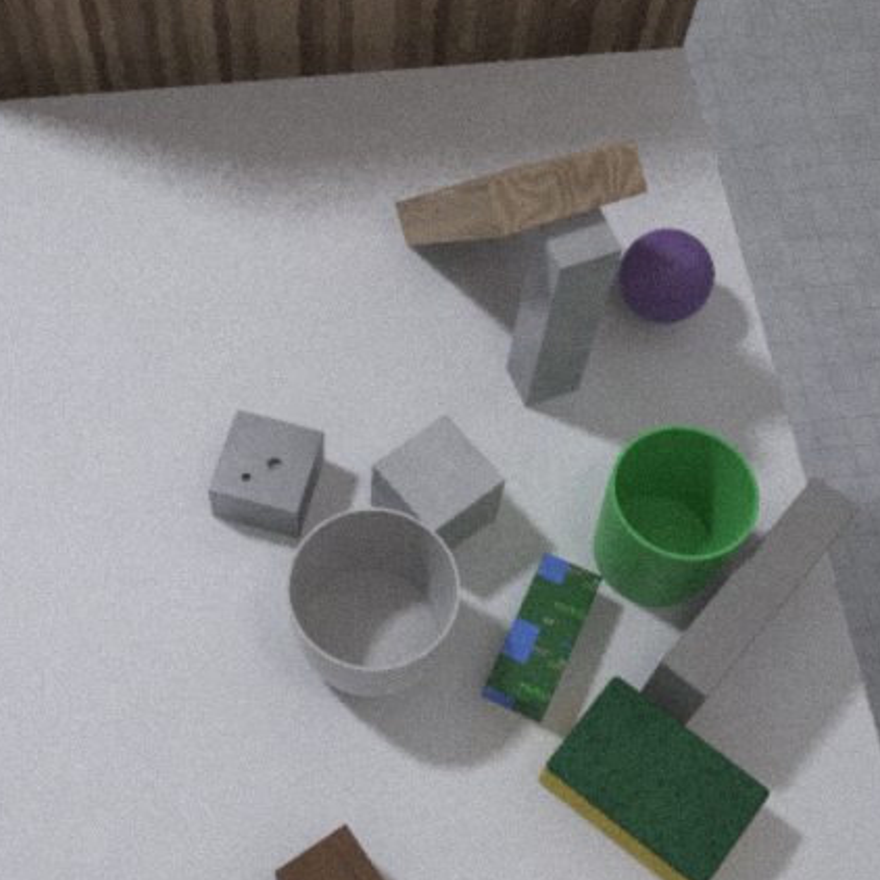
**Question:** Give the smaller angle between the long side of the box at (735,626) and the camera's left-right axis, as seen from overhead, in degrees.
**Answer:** about 50 degrees

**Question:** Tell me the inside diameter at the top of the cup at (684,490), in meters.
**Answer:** about 0.08 metres

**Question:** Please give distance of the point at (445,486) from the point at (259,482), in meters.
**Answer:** about 0.12 metres

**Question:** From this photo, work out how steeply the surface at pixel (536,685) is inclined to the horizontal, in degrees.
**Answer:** about 0 degrees

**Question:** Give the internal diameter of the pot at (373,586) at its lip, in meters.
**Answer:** about 0.10 metres

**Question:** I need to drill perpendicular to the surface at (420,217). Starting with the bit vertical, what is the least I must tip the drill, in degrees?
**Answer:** about 90 degrees

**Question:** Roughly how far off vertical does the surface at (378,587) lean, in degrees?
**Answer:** about 90 degrees

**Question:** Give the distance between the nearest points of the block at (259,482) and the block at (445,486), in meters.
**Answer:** about 0.04 metres

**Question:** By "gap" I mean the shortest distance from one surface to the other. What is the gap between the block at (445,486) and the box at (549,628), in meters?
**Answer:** about 0.04 metres

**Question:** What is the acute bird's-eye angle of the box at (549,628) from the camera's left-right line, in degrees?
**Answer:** about 66 degrees

